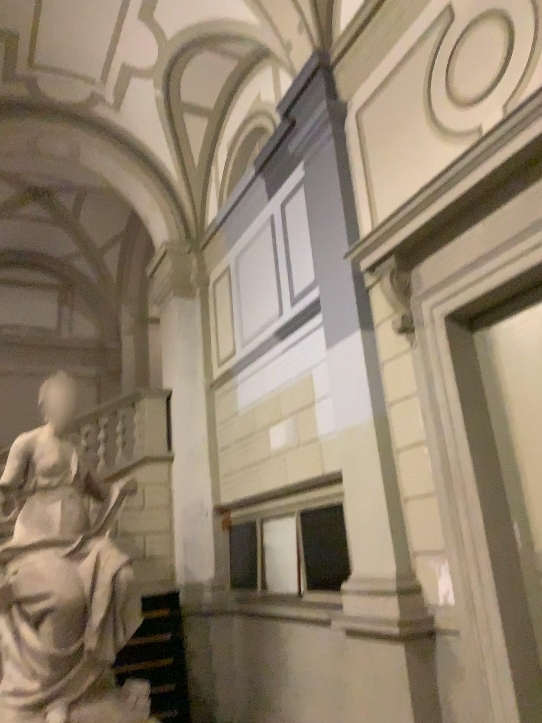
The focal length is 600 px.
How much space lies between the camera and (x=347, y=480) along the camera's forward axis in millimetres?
4789

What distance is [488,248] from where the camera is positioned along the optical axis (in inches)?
152

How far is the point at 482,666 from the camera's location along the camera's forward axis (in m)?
3.68

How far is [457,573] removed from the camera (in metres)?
3.88

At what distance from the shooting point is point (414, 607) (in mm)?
4168

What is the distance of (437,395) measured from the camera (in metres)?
4.17

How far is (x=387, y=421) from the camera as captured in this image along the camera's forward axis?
4621 mm

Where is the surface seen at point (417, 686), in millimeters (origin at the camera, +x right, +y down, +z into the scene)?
(987, 2216, 4023)

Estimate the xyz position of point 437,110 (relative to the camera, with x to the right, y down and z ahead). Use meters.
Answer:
(1.20, -1.75, 4.32)

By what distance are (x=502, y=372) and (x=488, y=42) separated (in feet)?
7.15

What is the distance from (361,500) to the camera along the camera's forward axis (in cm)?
468

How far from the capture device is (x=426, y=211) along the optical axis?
4.10 metres

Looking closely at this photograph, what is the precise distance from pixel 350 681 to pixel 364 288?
304 cm

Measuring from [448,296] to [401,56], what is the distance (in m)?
2.16

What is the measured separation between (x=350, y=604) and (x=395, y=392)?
161cm

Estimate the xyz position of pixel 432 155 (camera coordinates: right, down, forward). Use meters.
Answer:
(1.16, -1.42, 4.32)
